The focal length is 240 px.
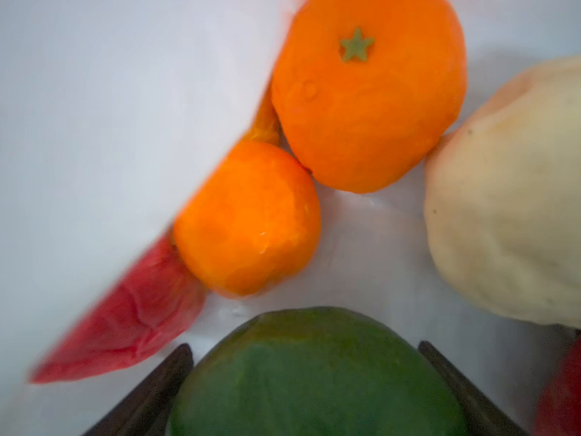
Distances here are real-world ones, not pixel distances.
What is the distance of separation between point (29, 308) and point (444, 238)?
25.5 cm

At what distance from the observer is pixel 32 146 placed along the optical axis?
0.18 m

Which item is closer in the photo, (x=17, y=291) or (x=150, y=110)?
(x=150, y=110)

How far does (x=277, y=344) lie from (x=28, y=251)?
0.21 metres

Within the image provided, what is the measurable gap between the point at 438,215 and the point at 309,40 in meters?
0.07

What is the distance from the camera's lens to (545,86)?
2.29 inches

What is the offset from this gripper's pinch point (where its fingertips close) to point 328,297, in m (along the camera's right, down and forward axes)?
(0.015, -0.012, 0.028)

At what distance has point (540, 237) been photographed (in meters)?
0.06

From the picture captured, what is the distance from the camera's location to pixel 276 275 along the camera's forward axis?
0.09 meters

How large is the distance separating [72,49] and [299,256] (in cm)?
21.9

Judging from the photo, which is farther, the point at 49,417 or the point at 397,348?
the point at 49,417

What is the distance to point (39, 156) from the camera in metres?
0.18

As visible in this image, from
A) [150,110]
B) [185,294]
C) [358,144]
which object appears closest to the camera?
[358,144]

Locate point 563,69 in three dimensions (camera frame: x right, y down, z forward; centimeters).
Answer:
(7.0, -3.6, 5.8)

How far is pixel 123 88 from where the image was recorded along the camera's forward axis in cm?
16.6

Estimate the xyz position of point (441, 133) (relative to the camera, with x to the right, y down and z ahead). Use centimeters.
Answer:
(5.4, -2.8, 8.3)

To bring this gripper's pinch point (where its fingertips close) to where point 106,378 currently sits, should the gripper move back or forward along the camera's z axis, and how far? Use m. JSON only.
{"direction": "forward", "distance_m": 0.062}

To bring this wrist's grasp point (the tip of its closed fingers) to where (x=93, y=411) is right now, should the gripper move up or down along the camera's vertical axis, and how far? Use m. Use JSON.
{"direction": "down", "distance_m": 0.062}

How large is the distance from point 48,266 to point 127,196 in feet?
0.25

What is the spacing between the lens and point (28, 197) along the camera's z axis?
183 mm

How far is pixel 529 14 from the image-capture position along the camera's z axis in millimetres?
105

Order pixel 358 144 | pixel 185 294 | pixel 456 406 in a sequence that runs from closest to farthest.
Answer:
pixel 456 406
pixel 358 144
pixel 185 294

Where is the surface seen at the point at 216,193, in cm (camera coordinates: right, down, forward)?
(-2.7, -0.9, 9.3)

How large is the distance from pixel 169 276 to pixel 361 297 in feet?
0.28

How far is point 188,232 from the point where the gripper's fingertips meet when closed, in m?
0.06

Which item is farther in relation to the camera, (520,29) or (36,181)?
(36,181)

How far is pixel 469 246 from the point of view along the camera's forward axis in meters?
0.07
